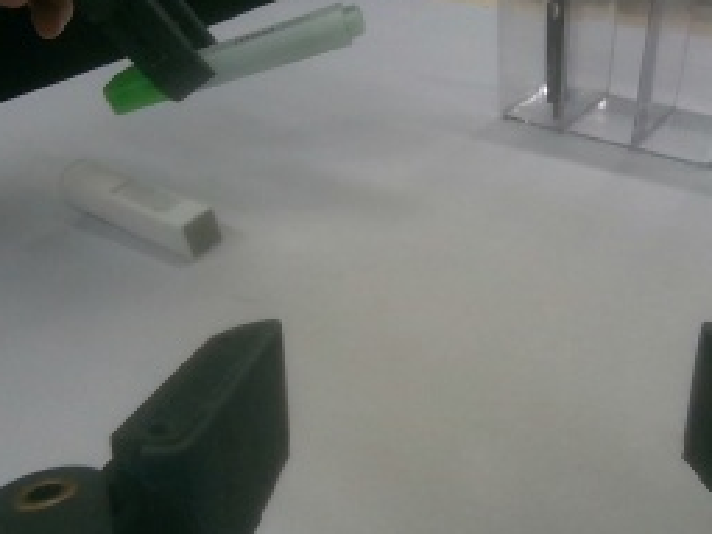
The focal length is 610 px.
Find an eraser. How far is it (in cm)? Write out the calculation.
Position in the image: (154, 213)
Opposite edges: (130, 232), (148, 187)
Span in pixels = sqrt((148 - 130)^2 + (232 - 187)^2) = 48 px
True span: about 2.2 cm
Distance from the camera = focal length * true span / span in pixels = 610 * 2.2 / 48 = 28.0 cm
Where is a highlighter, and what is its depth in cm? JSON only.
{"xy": [322, 29], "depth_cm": 26.7}
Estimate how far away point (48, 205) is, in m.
0.320
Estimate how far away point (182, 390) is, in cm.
7.7
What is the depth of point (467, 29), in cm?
48.0
